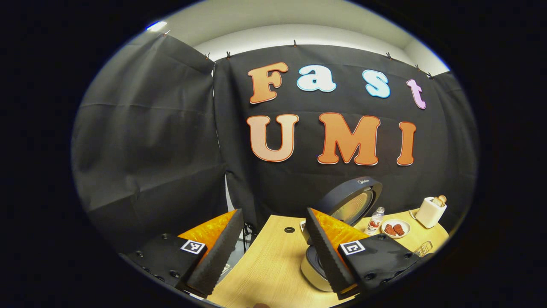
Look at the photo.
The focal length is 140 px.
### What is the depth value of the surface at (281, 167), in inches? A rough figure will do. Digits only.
33

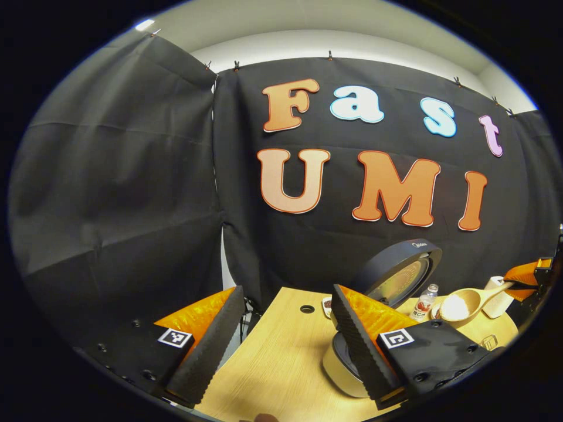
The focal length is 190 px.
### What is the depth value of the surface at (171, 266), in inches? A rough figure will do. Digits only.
24

